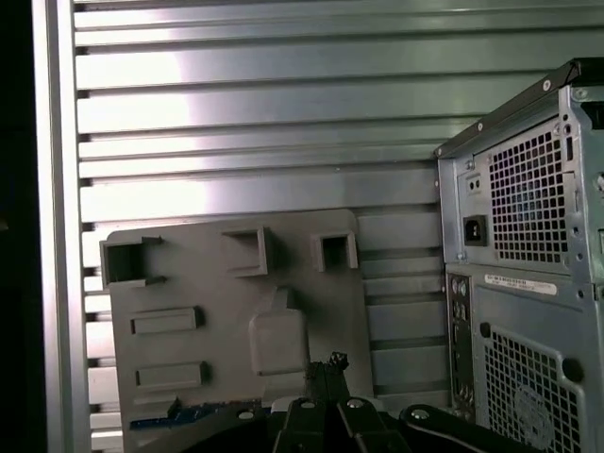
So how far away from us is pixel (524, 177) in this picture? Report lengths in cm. Depth: 23.2 centimetres.
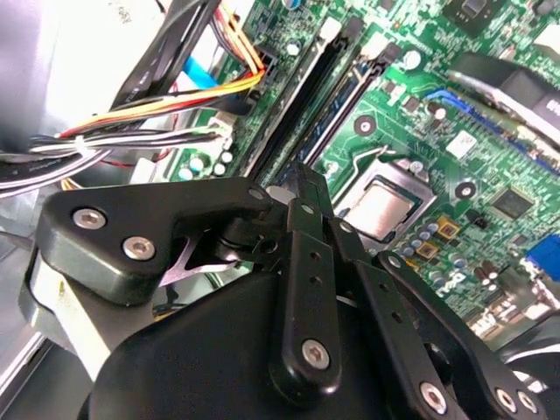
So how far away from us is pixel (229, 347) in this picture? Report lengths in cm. Depth: 6.6 centimetres.
